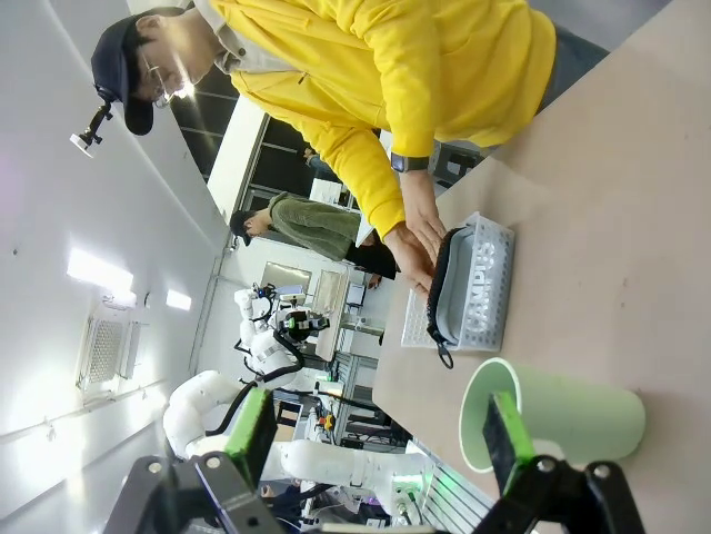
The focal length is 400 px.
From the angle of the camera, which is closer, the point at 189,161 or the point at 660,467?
the point at 660,467

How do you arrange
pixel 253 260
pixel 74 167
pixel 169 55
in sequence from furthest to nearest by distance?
1. pixel 253 260
2. pixel 74 167
3. pixel 169 55

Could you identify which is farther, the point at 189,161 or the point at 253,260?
the point at 253,260

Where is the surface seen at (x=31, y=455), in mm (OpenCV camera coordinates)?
(-1938, 1069, 1655)

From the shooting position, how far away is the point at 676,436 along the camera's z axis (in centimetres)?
23.5

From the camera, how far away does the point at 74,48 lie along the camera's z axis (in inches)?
59.52

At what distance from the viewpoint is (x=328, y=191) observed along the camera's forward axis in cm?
500.1

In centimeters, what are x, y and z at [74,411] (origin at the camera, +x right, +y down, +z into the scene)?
(-200.1, 95.8, 225.4)

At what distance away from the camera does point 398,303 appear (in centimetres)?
121.7

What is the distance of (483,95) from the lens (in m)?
0.636

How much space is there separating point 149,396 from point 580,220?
4357 mm

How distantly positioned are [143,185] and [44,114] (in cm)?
141.7

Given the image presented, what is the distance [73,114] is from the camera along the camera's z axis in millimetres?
1727

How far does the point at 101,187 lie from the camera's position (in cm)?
226.2

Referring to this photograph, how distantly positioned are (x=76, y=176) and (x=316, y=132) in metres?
1.972

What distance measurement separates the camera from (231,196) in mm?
5640

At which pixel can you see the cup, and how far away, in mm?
[556,417], 250 mm

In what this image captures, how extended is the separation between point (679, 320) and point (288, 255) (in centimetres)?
525.0
